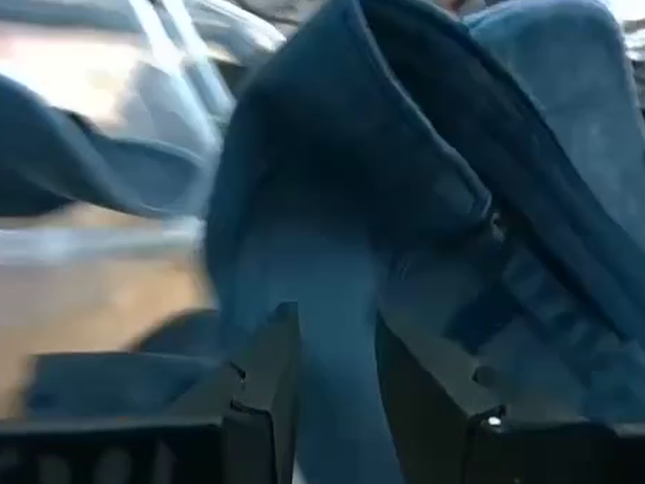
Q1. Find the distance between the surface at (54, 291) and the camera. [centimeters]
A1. 30.9 centimeters

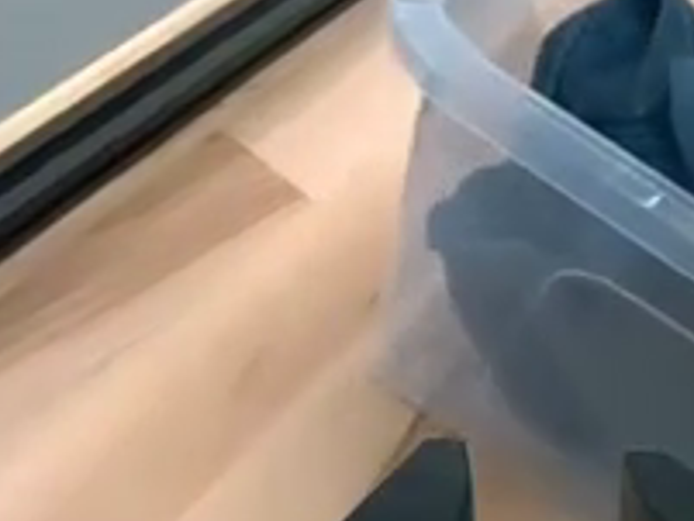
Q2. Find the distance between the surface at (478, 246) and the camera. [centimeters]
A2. 28.4 centimeters

